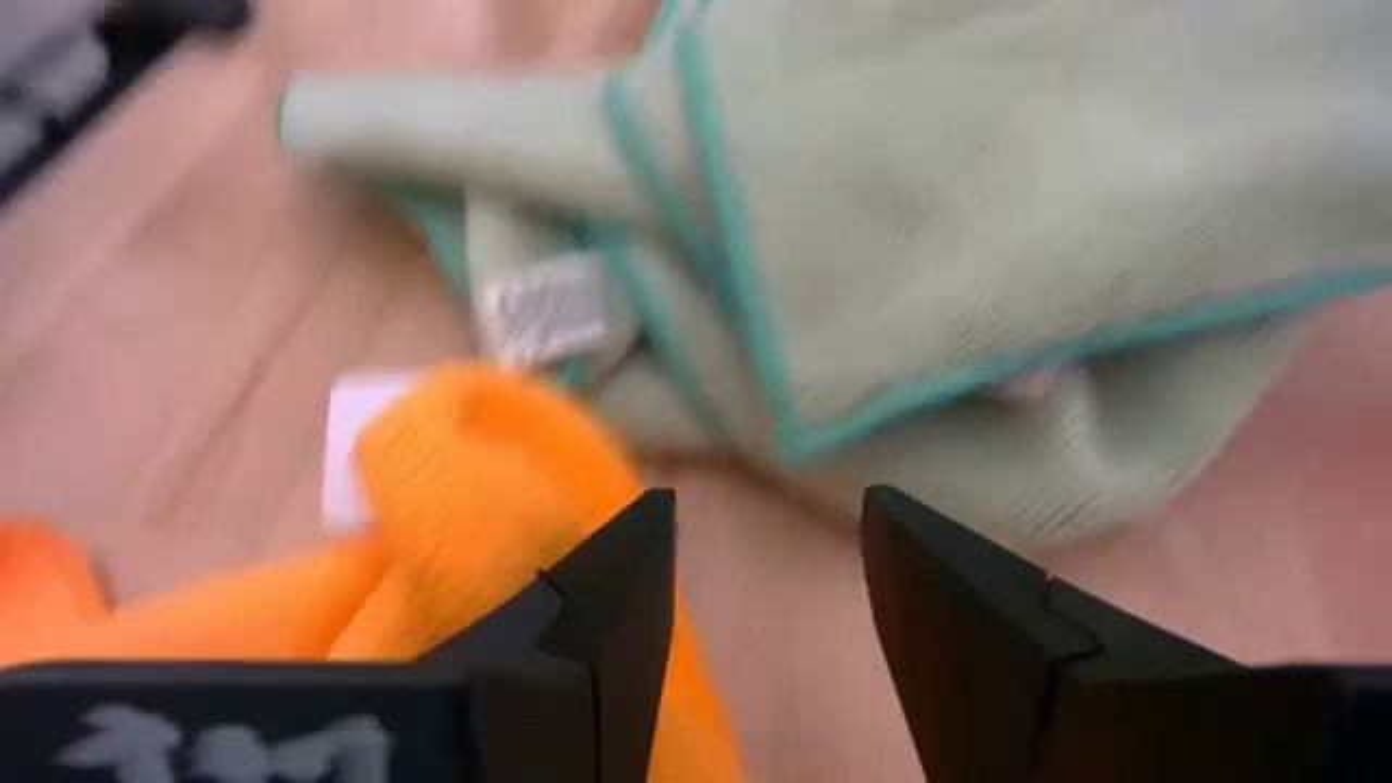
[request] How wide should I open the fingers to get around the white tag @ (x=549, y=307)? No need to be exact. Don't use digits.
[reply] Three centimetres.
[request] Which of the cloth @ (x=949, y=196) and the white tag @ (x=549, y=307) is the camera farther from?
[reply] The white tag.
